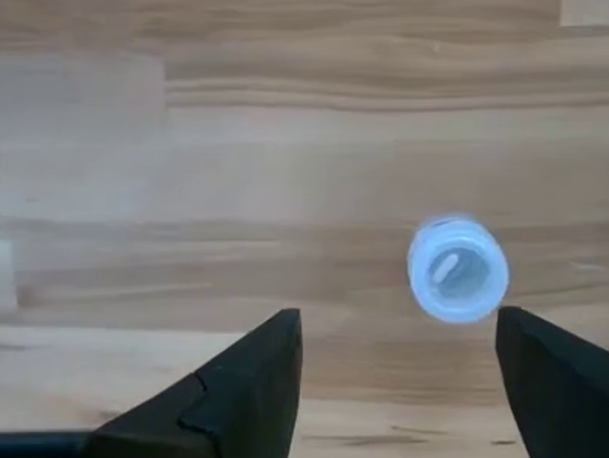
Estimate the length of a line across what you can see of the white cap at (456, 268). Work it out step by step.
Actual size ≈ 3.1 cm
Edge pixels: (409, 268), (507, 268)
Size in pixels = 507 - 409 = 98 px
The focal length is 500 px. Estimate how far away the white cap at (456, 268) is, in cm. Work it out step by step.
Depth = focal length · actual size / size in pixels = 500 · 3.1 / 98 = 15.8 cm
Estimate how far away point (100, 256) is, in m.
0.24
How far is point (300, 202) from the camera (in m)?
0.23
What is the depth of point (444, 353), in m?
0.23
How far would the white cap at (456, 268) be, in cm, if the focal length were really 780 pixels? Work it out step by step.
Depth = focal length · actual size / size in pixels = 780 · 3.1 / 98 = 24.7 cm
